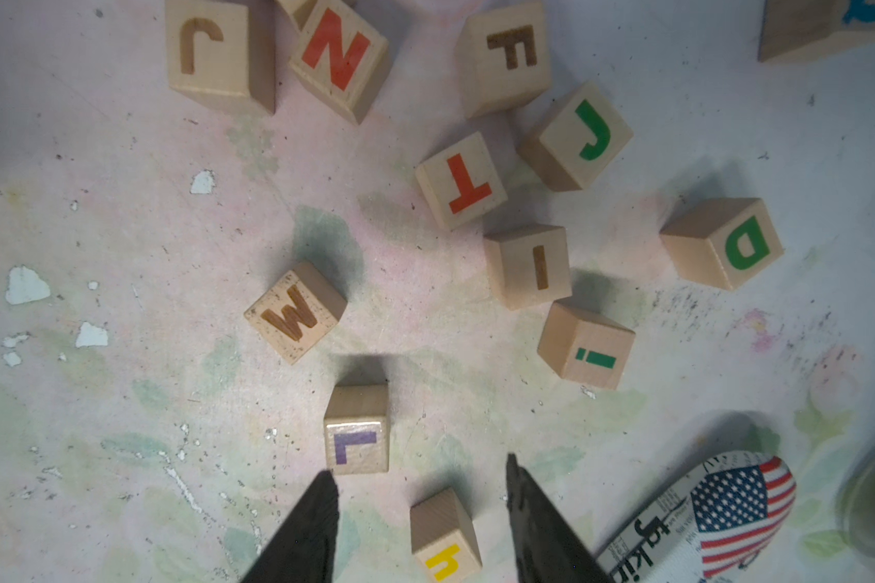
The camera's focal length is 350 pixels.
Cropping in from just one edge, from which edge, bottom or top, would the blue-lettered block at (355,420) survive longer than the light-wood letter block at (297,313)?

Top.

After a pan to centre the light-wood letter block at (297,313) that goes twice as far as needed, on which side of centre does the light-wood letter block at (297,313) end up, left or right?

Right.

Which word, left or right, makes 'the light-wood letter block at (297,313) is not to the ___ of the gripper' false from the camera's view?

Left.

